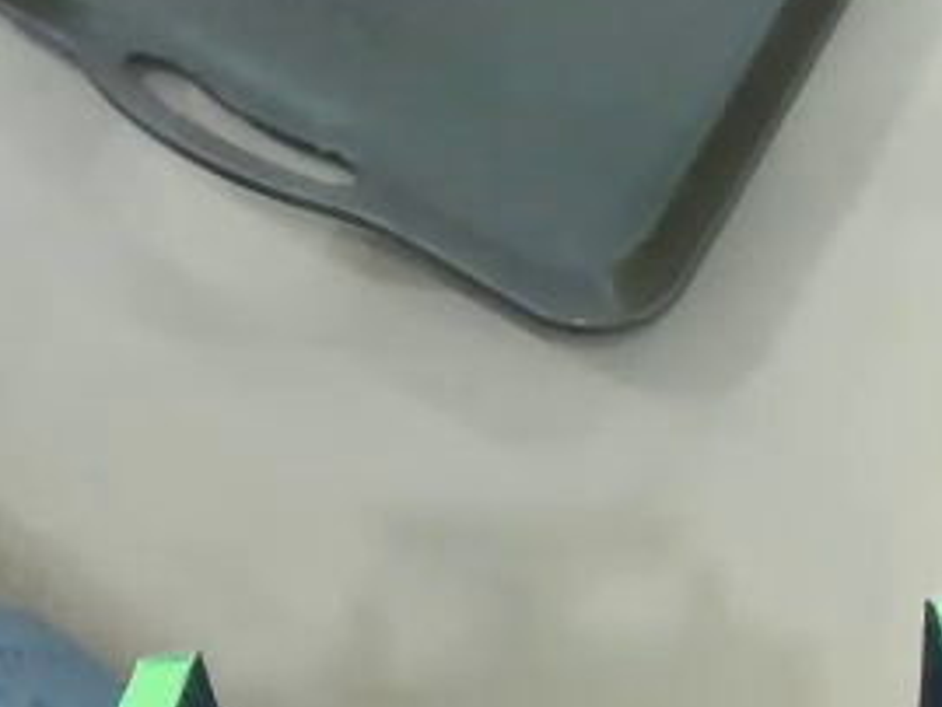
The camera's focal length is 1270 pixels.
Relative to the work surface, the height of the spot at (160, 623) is 0 inches.
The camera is 15 inches above the work surface.
